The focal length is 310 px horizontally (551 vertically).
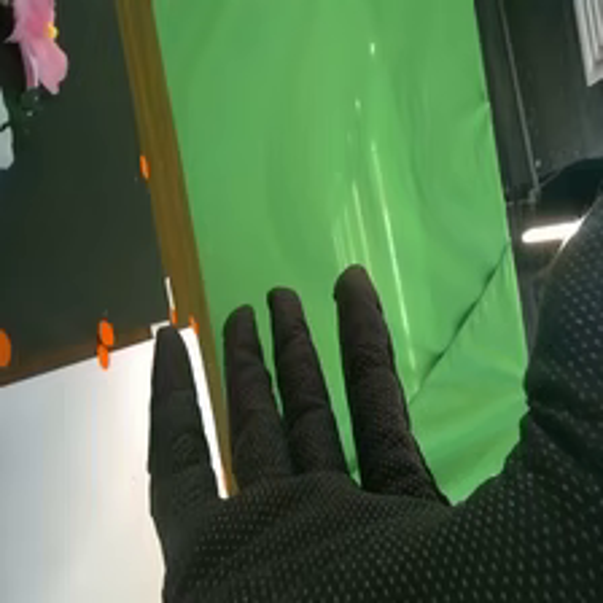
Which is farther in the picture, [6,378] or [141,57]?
[141,57]

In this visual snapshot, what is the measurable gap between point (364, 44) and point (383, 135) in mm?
233

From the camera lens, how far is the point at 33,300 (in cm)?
20.7

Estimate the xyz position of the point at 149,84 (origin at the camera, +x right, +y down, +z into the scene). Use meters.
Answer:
(-0.239, -0.186, 0.466)

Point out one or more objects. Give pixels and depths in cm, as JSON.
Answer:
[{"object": "lily", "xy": [41, 55], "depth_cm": 26.0}]

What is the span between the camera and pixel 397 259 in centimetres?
139.4

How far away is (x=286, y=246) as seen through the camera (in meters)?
1.328

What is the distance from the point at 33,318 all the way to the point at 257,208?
1.142 m

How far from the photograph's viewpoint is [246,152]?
4.301 feet

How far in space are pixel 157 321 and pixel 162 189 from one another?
14.0 cm

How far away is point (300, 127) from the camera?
1300mm

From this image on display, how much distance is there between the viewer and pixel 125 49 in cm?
41.2

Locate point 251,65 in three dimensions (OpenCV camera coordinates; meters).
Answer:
(-0.221, -0.549, 1.267)

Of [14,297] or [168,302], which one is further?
[168,302]

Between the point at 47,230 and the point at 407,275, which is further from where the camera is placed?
the point at 407,275

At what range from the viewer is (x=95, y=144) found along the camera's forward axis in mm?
308

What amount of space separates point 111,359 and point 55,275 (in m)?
0.059

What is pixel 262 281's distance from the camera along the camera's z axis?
52.21 inches
